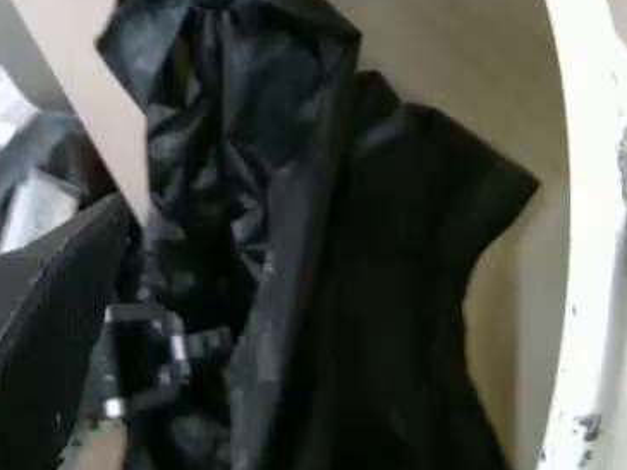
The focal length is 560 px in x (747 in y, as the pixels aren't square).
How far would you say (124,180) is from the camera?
34.49 inches

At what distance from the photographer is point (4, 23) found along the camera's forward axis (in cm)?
106.2

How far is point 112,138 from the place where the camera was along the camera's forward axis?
836 mm

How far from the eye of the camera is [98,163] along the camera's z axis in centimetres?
94.3

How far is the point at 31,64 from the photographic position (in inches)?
43.58

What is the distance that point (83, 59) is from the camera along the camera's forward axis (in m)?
0.748
